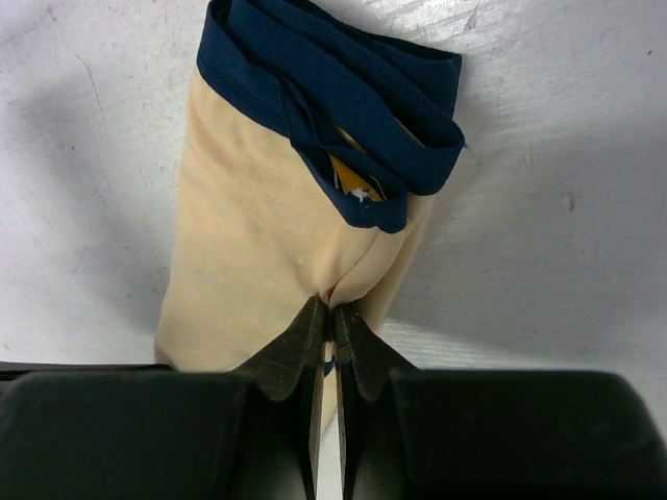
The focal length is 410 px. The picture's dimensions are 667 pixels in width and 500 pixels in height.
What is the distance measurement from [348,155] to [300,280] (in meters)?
0.06

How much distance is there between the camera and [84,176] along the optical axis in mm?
186

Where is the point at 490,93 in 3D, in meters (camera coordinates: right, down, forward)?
(0.039, -0.038, 0.101)

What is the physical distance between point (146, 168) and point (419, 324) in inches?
4.88

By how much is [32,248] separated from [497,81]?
10.28 inches

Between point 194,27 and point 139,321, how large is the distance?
161 millimetres

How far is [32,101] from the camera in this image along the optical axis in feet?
0.58

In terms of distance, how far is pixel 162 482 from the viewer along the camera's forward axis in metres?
0.03

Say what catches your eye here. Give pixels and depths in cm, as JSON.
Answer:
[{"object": "underwear", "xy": [261, 229], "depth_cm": 14.8}, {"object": "dark waistband", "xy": [344, 83], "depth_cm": 10.3}]

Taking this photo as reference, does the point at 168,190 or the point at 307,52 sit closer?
the point at 307,52

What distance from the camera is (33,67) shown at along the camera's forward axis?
0.17m

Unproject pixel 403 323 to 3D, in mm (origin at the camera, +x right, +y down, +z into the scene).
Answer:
(26, 27, 147)

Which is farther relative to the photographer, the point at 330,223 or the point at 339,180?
the point at 330,223

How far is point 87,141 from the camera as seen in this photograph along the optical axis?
0.571 ft

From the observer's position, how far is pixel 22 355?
1.095 ft

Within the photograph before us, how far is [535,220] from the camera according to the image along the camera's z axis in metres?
0.11

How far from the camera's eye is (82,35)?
148 mm

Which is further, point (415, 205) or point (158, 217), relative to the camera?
point (158, 217)
